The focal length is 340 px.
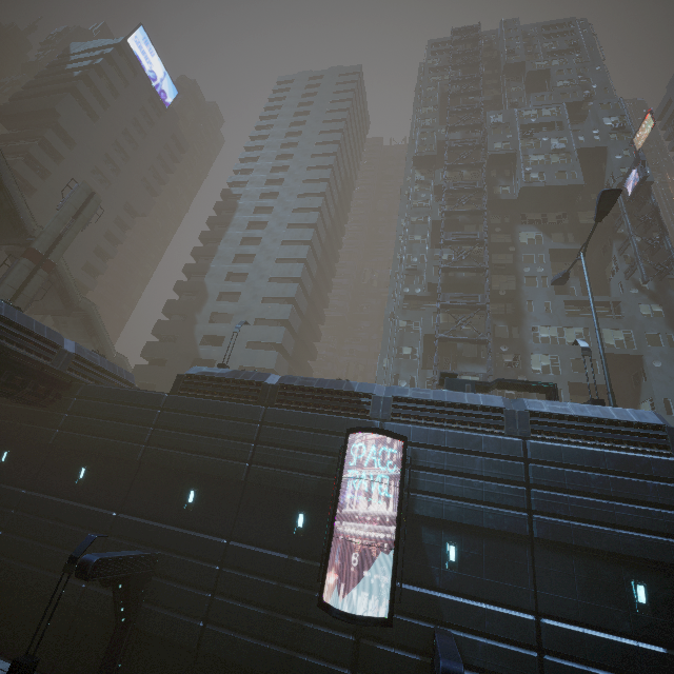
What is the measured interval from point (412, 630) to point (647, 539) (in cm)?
886

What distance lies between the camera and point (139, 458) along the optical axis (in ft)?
56.6

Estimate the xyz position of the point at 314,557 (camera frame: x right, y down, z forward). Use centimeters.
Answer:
(-94, 912, 1394)

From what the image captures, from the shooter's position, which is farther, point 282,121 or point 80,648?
point 282,121

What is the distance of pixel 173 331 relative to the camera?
39906 mm

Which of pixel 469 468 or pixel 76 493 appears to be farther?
pixel 76 493

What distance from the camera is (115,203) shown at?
165ft

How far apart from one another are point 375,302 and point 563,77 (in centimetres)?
4657

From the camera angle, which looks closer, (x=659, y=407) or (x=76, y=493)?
(x=76, y=493)

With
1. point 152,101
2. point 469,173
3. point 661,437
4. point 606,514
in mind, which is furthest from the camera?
point 152,101

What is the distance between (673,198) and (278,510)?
3568 inches

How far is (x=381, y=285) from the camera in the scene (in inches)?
3068

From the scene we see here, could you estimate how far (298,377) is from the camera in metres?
18.7

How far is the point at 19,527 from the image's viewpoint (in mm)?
16656

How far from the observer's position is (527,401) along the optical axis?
1565 centimetres

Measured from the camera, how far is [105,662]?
12648 mm

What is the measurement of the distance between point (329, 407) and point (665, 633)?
13981mm

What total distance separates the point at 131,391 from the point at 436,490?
17.1 metres

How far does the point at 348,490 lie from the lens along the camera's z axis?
14.5 metres

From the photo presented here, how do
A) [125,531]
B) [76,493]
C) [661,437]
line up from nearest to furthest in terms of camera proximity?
1. [661,437]
2. [125,531]
3. [76,493]

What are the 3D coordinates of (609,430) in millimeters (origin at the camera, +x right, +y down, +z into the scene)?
(11505, 3939, 14242)

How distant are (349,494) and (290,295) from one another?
27.9 meters

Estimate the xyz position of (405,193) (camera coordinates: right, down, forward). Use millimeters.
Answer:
(9883, -20595, 48281)
